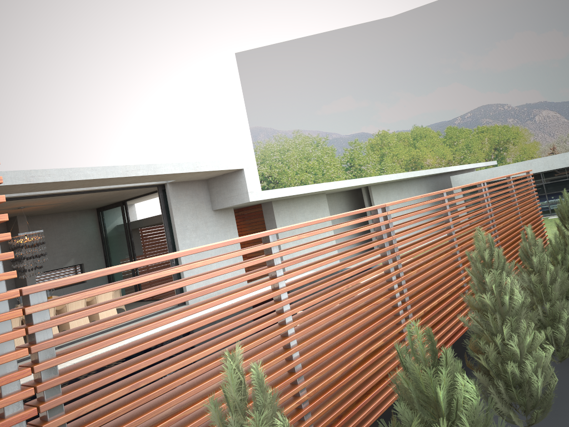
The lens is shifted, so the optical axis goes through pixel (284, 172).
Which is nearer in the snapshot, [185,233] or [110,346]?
[110,346]

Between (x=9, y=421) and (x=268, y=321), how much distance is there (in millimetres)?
1681

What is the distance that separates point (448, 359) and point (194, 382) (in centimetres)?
167

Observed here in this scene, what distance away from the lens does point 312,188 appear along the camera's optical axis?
15.7 metres

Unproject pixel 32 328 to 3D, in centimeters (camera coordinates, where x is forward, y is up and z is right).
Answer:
(219, -70, -112)

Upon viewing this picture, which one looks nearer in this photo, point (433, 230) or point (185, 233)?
point (433, 230)

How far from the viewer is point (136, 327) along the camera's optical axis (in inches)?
104

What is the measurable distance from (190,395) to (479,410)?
191 centimetres

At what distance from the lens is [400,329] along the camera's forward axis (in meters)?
4.78

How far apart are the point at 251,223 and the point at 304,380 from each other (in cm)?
1380

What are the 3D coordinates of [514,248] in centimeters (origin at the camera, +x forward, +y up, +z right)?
(867, -135, 406)

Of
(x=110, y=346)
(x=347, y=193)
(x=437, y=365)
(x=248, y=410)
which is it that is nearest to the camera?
(x=248, y=410)

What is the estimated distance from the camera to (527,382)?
455 centimetres

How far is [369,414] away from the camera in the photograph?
4.19 metres

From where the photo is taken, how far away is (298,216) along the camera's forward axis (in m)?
17.3

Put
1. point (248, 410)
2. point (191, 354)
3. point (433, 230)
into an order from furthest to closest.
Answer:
point (433, 230), point (191, 354), point (248, 410)

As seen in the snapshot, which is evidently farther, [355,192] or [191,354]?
[355,192]

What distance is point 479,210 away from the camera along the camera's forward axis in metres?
7.44

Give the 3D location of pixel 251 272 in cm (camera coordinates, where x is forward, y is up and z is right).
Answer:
(348, -71, -23)

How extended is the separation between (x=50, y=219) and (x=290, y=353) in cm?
1400

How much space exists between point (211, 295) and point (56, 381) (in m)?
11.6

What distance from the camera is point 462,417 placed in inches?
123

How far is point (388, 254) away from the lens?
497 centimetres
